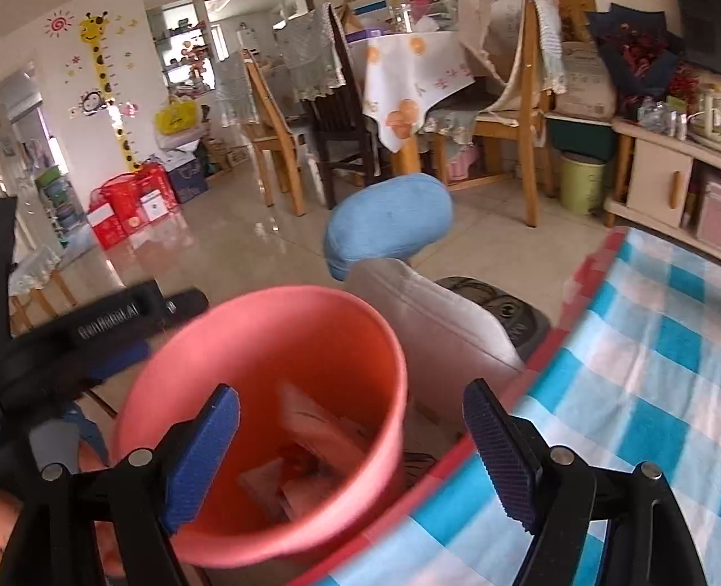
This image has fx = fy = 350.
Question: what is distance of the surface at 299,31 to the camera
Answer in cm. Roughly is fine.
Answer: 101 centimeters

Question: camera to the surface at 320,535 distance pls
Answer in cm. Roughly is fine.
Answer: 16 centimeters

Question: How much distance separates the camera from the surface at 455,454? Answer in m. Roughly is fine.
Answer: 0.20 meters

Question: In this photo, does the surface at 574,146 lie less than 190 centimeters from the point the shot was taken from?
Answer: yep

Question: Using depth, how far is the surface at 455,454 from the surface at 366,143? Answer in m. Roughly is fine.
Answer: 1.28 meters

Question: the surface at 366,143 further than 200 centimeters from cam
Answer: nope

